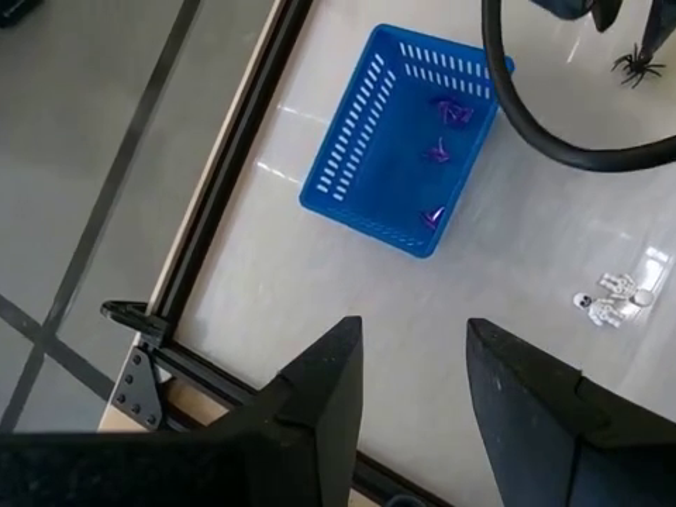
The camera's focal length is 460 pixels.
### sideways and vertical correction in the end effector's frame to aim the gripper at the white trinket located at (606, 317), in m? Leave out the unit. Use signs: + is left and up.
-0.155, -0.096

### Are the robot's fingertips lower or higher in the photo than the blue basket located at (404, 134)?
lower

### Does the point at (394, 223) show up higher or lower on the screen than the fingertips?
higher

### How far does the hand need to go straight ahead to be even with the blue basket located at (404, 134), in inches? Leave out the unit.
11.9

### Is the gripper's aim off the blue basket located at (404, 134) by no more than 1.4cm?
no

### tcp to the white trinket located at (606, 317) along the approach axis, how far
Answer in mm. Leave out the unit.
196

